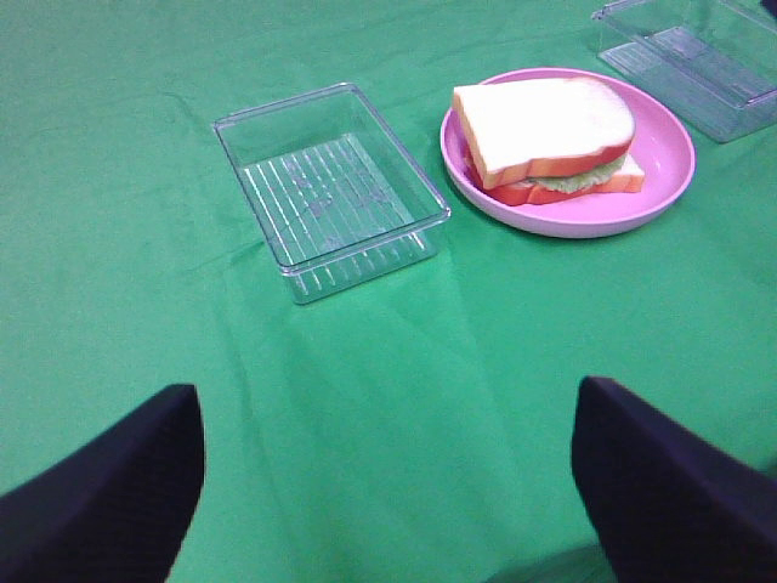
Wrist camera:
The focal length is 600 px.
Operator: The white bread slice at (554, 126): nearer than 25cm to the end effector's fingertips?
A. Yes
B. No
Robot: B
